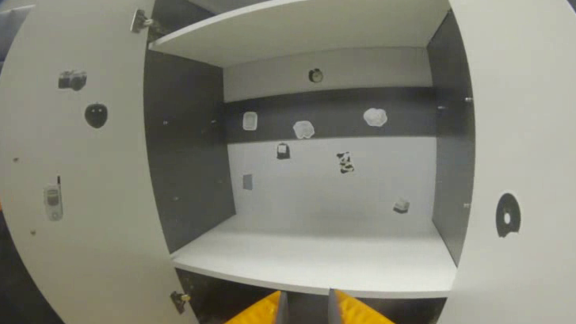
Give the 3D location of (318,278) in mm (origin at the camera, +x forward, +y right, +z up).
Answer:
(305, 39, -177)

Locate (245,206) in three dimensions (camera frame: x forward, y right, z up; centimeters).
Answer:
(61.6, -10.8, -12.4)

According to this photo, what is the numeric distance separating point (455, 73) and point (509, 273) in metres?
0.30

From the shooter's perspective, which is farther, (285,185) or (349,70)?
(285,185)

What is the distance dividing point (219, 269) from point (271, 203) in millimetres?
265

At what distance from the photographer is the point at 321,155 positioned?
0.54 metres

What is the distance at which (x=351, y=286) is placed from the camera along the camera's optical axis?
10.90 inches

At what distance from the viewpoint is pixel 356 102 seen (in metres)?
0.50

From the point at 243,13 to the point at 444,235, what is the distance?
0.51 m

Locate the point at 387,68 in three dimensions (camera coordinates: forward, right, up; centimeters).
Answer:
(46.3, 20.0, 22.5)

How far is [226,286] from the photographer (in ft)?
1.67

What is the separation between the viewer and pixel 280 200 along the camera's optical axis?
1.910 feet

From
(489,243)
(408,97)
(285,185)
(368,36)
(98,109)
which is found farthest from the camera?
(285,185)

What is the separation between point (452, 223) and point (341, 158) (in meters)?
0.27

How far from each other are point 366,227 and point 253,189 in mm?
284

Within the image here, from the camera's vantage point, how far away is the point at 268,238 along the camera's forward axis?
0.46 meters

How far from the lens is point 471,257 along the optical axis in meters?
0.19

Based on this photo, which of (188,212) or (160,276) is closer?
(160,276)

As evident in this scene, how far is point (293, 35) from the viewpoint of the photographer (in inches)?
15.84

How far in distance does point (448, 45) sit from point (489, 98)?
7.42 inches

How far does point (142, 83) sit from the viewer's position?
0.36 metres

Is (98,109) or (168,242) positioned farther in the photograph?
(168,242)

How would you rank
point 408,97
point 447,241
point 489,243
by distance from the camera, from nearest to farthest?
1. point 489,243
2. point 447,241
3. point 408,97
